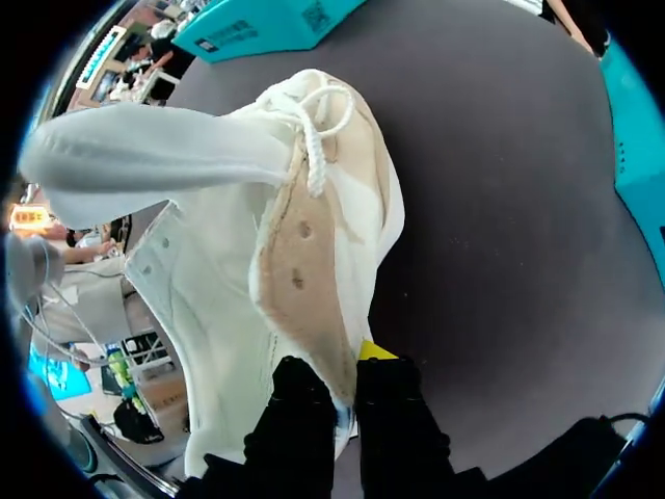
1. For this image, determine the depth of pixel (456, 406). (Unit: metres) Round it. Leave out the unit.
0.15
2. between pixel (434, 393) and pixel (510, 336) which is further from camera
pixel (434, 393)
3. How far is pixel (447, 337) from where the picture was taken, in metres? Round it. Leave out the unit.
0.16
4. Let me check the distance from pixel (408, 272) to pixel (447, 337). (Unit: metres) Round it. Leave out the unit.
0.06
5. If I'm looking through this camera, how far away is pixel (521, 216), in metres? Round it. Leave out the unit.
0.14
